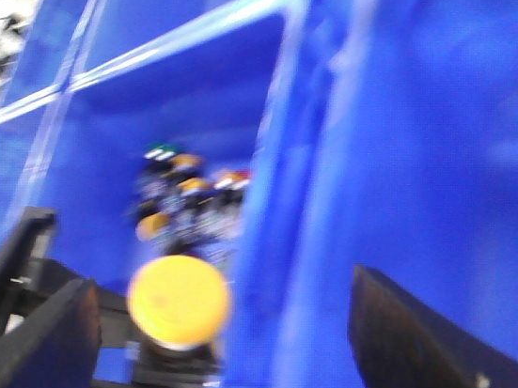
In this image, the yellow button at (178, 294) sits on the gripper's left.
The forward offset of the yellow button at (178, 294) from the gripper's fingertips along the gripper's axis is 5.6 centimetres.
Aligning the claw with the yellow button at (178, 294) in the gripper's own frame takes 1.8 centimetres to the left and 3.4 centimetres down.
